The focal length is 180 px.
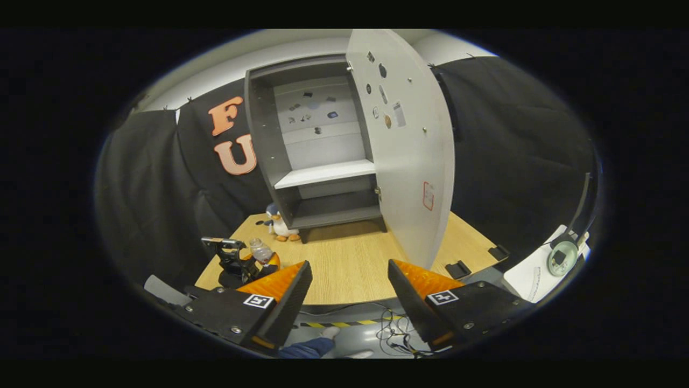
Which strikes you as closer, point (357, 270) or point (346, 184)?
point (357, 270)

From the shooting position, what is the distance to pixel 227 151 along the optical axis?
90.1cm

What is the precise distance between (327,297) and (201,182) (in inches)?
45.36

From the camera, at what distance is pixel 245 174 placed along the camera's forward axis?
995 millimetres

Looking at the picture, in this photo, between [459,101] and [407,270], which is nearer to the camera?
[407,270]

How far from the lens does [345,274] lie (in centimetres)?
57.4

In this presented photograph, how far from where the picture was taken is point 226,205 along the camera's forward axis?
1026mm

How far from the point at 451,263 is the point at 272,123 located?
3.118 ft

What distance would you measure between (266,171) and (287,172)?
0.23m

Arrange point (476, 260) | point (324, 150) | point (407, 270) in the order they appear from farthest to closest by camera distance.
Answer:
point (324, 150), point (476, 260), point (407, 270)

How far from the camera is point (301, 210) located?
86.2 centimetres

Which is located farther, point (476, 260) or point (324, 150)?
point (324, 150)

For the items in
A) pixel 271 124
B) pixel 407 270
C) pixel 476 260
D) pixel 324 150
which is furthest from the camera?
pixel 324 150

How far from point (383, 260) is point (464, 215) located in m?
0.86

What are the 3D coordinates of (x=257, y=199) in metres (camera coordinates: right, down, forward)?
(-0.624, 0.005, 1.093)

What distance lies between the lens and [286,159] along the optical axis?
0.78 m

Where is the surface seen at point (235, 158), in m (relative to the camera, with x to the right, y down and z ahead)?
(-0.727, -0.298, 0.933)

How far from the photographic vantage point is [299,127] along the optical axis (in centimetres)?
75.1

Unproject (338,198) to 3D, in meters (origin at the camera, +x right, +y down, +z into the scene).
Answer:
(-0.036, 0.001, 0.941)

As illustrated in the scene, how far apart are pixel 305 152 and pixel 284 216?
0.37 m

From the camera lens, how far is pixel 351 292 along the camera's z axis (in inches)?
19.29

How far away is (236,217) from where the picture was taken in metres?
1.09

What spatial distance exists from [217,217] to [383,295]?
3.798ft
